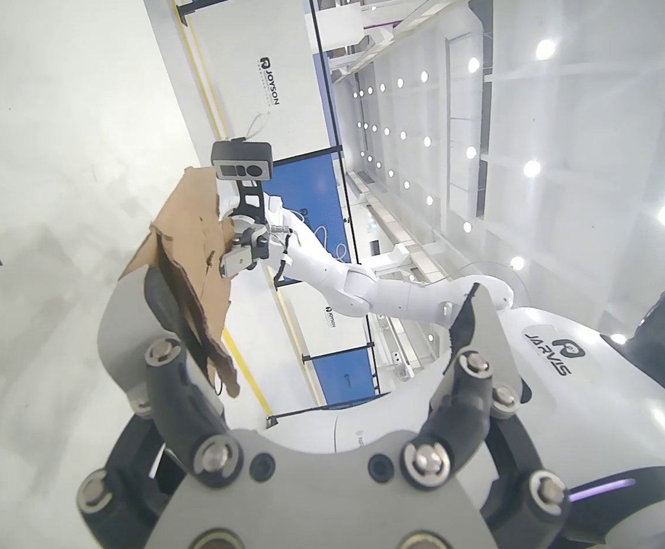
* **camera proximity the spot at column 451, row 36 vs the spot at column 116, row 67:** The spot at column 116, row 67.
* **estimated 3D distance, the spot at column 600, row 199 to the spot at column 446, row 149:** 2.83m.
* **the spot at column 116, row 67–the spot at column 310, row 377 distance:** 4.41m.
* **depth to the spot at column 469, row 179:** 5.20m.
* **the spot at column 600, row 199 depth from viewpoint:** 3.34m.
